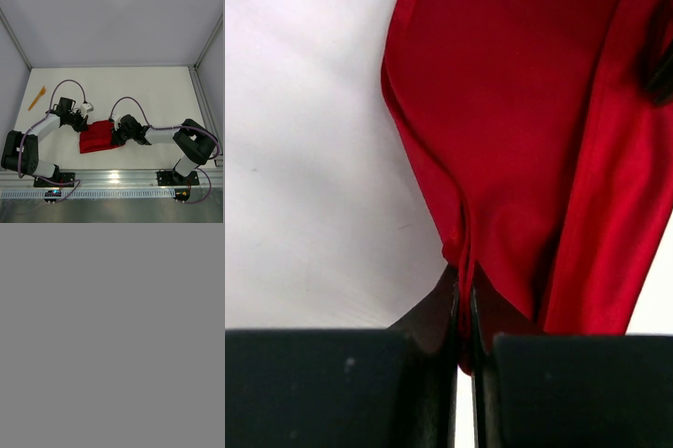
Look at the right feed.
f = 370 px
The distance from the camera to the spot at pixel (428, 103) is 0.185m.
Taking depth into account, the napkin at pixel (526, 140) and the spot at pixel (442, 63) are 0.059m apart.
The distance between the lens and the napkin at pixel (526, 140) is 0.194m.
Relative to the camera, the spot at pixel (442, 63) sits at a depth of 0.185m.
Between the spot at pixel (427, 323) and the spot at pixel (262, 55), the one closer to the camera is the spot at pixel (427, 323).
